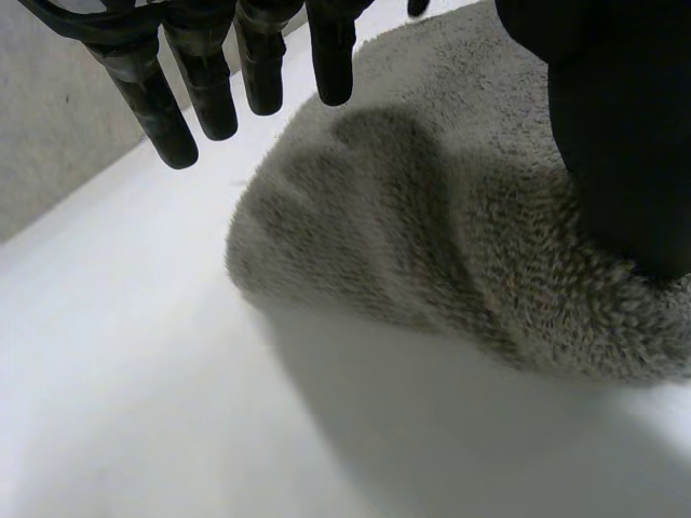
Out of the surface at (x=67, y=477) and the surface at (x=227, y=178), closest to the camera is the surface at (x=67, y=477).
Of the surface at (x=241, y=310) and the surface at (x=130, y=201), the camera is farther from the surface at (x=130, y=201).
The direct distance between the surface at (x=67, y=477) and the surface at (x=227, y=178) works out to 23.5 centimeters.
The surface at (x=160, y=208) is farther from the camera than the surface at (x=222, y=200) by 5.3 centimeters.
